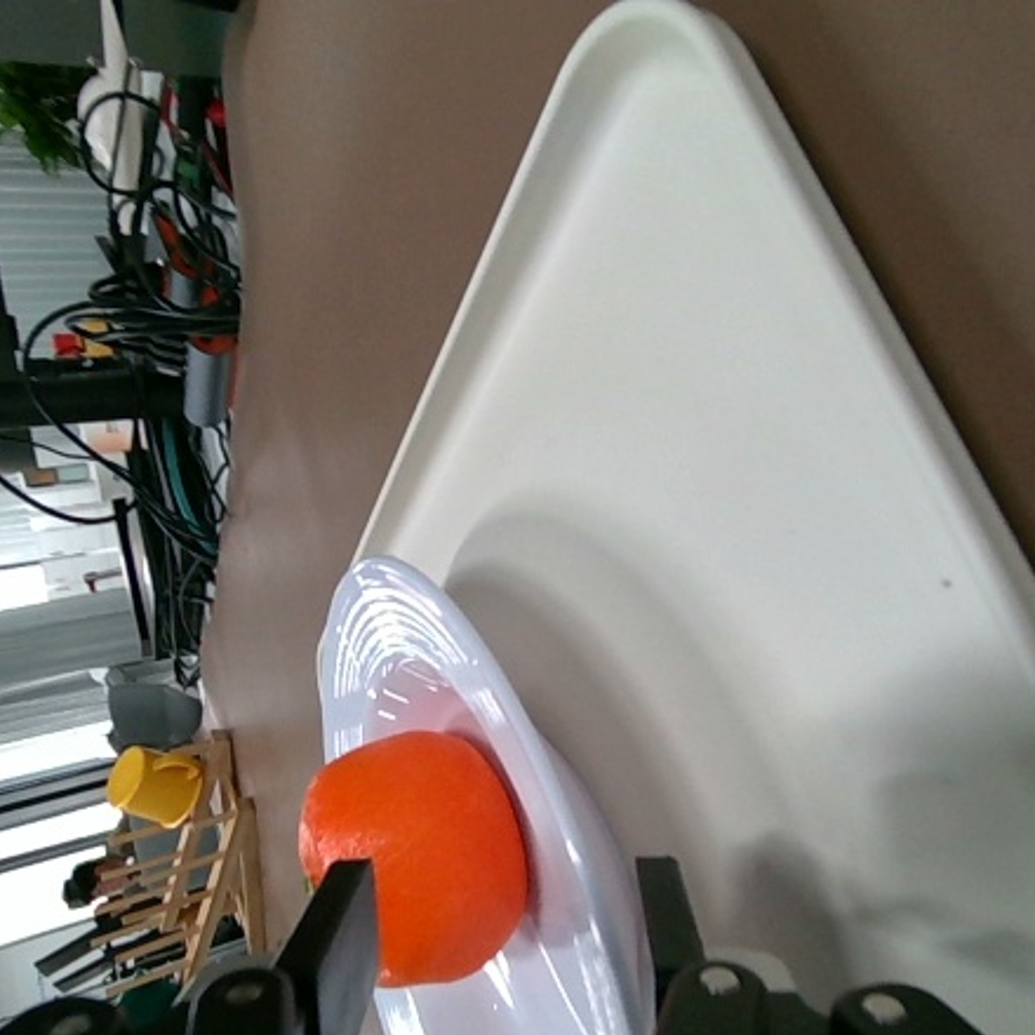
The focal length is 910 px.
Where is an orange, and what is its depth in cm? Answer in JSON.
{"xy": [419, 805], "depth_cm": 21.1}
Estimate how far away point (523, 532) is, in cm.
24.6
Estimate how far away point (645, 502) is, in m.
0.192
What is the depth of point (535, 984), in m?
0.245
